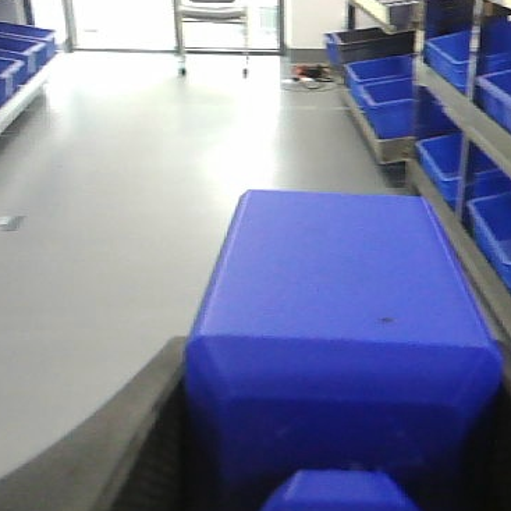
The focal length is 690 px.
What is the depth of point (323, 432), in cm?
9.7
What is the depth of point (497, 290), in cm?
191.3
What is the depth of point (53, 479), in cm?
7.5
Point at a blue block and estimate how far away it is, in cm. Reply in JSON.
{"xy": [343, 351], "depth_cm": 10.1}
